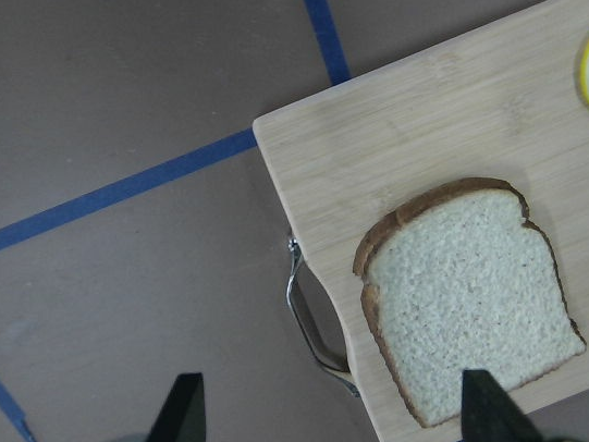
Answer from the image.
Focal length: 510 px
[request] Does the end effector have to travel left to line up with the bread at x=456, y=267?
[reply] no
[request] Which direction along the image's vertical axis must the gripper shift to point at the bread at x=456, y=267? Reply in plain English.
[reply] Camera frame says up.
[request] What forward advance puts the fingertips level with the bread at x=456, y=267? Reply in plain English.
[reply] Still 10.9 cm.
